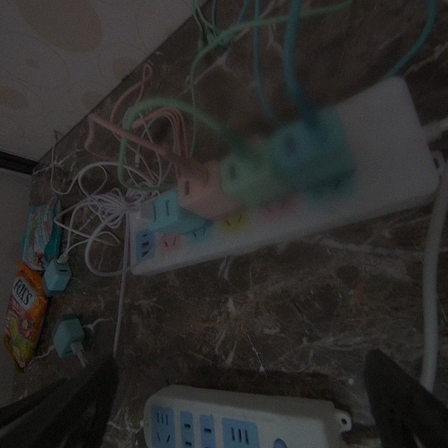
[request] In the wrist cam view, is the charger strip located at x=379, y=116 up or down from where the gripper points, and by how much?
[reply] 7.1 cm up
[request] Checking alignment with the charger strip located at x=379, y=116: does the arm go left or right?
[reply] right
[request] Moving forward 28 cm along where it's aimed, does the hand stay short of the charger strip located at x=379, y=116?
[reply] no
